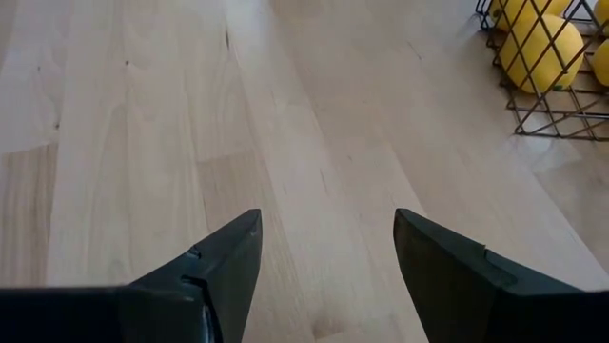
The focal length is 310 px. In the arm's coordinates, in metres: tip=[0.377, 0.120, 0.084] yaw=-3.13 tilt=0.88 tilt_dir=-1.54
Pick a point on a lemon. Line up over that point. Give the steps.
Lemon: at (546, 71)
Spot straight below the gripper: (327, 275)
Gap right in the image ≈ 0.173 m
Gap up in the image ≈ 0.148 m
Image right, in the arm's axes = (cos(yaw), sin(yaw)) = (cos(-3.13), sin(-3.13)) = (-1.000, -0.012)
Image up, in the arm's axes = (-sin(yaw), cos(yaw)) = (0.012, -1.000)
Move = gap right × image right + gap up × image up = 0.173 × (-1.000, -0.012) + 0.148 × (0.012, -1.000) = (-0.171, -0.150) m
Target = tip + move = (0.377, 0.120) + (-0.171, -0.150) = (0.206, -0.030) m
Distance to move = √((-0.171)² + (-0.150)²) = 0.227 m
Lined up before the move (within 0.02 m)? 0.227 ≥ 0.02, so no
